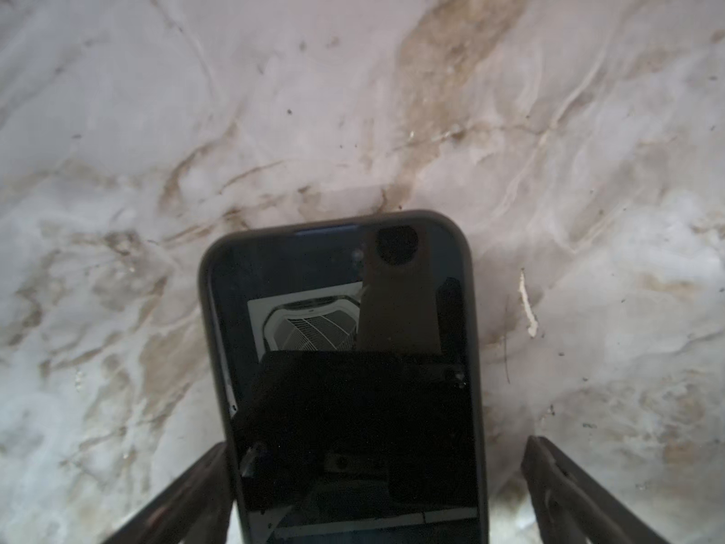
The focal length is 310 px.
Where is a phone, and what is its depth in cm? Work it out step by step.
Location: (339, 304)
Opposite edges: (218, 397), (478, 375)
Size in the image = √((478 − 218)² + (397 − 375)²) = 261 px
Actual size ≈ 7.4 cm
Distance from the camera = focal length × actual size ÷ size in the image = 310 × 7.4 ÷ 261 = 8.8 cm
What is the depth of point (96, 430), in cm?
10.2
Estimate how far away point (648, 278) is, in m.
0.090
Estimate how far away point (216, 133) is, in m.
0.090
